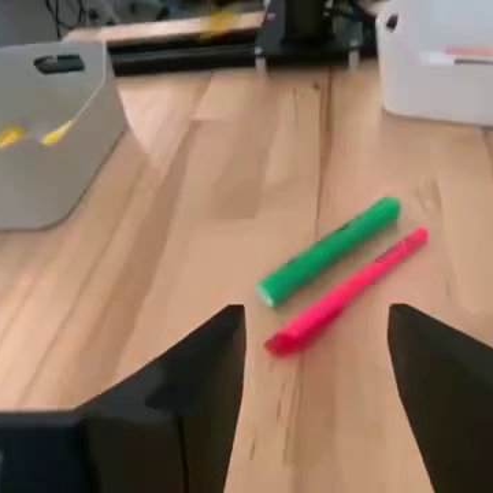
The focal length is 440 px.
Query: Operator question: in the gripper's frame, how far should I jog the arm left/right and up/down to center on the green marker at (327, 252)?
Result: right by 0.8 inches and down by 1.8 inches
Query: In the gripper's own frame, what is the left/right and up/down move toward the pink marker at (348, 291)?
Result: right by 1.2 inches and down by 2.4 inches
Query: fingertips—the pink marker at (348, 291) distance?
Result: 6.6 inches
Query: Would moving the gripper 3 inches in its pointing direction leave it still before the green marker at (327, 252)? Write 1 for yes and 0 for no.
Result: 1
